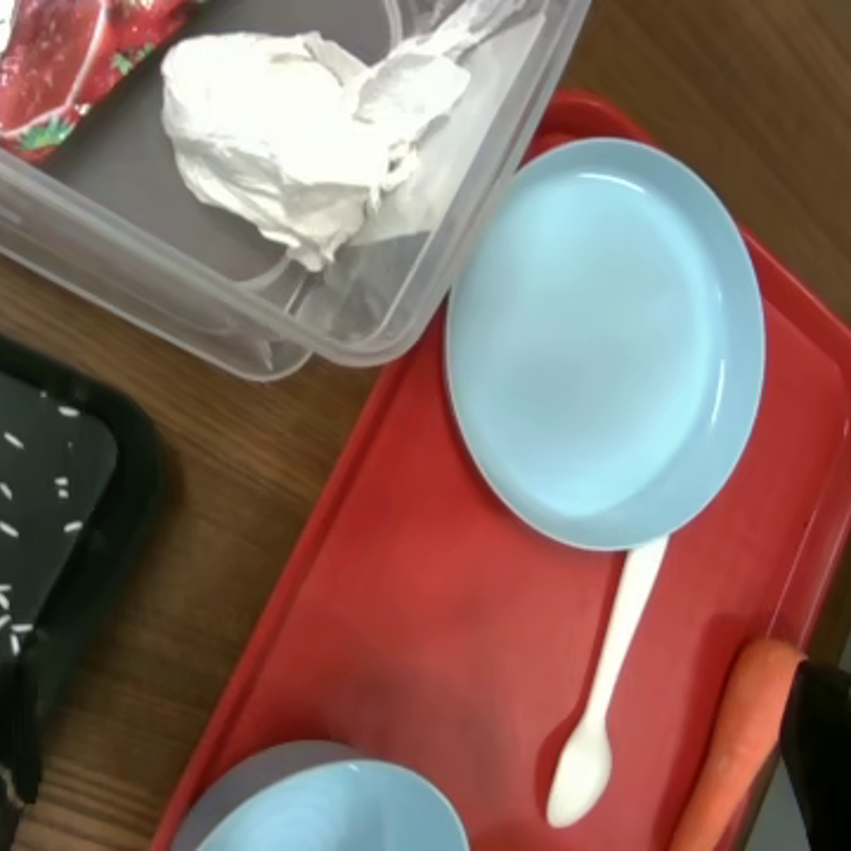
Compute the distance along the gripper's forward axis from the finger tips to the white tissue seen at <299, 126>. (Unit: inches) About 7.3 in.
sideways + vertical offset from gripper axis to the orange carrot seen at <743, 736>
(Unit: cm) Right: 16.9 cm, down: 24.6 cm.
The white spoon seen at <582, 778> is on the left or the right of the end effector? Right.
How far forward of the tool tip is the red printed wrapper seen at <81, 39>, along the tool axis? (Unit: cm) About 20.4 cm.
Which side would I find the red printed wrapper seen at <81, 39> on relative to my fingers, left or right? Left.
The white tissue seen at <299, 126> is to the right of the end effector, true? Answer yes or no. No.
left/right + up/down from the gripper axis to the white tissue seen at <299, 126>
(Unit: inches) Left: 1.4 in, up: 2.0 in.
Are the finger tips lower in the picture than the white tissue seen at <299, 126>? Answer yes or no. Yes.
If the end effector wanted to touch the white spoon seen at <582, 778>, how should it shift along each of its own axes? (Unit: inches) Right: 3.1 in, down: 9.5 in, forward: 7.3 in.
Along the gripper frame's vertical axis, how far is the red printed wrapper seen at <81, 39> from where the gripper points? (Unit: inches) Up: 3.0 in.
